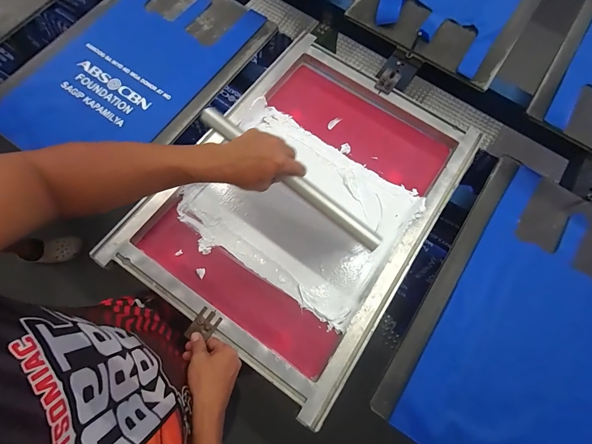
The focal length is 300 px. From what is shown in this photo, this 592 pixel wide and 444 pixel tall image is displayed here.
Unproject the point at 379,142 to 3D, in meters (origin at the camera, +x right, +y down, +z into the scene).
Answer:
(0.183, -0.177, 0.664)

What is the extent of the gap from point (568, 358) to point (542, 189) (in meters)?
0.335

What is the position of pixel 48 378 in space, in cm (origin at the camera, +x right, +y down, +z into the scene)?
(-17.2, 10.8, 20.1)

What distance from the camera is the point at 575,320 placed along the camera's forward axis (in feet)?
1.879

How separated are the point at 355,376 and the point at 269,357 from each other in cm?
114.8

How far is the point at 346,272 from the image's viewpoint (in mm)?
563

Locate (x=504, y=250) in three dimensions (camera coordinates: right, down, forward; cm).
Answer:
(42.7, 5.8, 61.8)

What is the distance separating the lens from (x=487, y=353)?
1.897 ft

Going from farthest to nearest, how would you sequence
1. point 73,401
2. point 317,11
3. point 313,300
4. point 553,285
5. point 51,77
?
1. point 317,11
2. point 51,77
3. point 553,285
4. point 313,300
5. point 73,401

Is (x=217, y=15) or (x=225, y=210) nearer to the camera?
(x=225, y=210)

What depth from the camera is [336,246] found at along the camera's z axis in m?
0.580

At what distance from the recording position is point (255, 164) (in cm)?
39.4

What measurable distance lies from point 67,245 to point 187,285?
1.170 m

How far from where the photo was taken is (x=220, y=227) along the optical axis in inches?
22.63

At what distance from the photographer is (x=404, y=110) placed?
681 mm

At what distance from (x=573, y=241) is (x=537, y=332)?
210 mm

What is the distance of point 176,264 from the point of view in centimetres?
54.5

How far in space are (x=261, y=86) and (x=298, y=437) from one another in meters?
1.515

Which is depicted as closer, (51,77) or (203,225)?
(203,225)

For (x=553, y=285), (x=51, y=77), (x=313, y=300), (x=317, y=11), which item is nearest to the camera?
(x=313, y=300)

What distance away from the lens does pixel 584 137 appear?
0.696 meters

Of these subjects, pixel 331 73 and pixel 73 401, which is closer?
pixel 73 401

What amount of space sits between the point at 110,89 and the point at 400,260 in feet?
2.411
